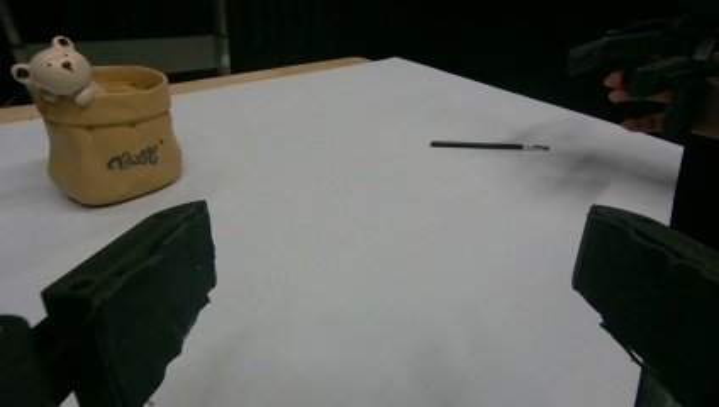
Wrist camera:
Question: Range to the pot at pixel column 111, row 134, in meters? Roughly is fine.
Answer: Approximately 0.24 meters.

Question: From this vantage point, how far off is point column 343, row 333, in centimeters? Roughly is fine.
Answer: Approximately 19 centimeters.

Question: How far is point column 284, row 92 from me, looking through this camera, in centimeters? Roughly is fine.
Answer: Approximately 50 centimeters.

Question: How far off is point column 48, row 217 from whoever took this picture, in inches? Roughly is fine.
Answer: Approximately 9 inches.

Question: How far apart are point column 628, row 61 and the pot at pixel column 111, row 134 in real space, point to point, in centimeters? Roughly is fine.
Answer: Approximately 46 centimeters.

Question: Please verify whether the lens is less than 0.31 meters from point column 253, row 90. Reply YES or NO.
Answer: NO.

